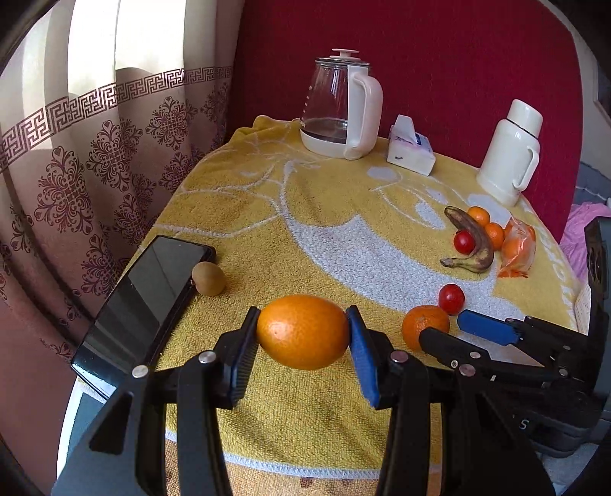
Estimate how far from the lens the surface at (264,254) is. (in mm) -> ~221 millimeters
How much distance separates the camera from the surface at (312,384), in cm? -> ~14.0 centimeters
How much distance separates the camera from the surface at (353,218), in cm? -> ~27.5 centimeters
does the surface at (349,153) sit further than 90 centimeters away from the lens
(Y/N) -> N
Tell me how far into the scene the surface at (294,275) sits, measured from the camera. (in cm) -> ~21.0 centimeters
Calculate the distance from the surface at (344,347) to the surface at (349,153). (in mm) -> ~362 millimeters
